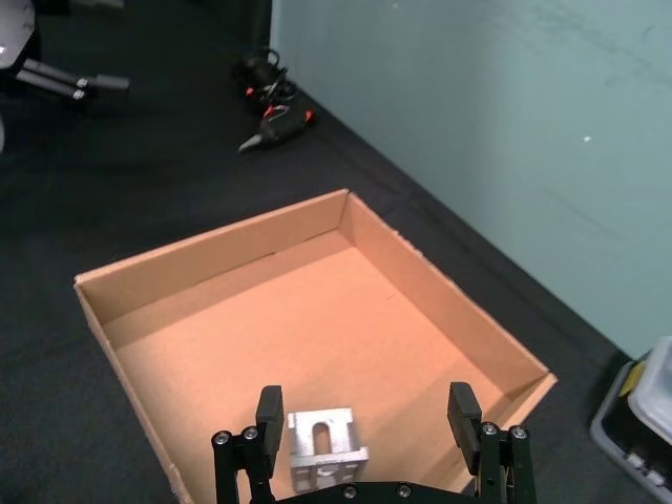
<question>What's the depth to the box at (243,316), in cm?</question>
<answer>27.5</answer>
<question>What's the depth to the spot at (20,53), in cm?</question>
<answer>24.3</answer>
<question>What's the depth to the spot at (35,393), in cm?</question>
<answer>21.4</answer>
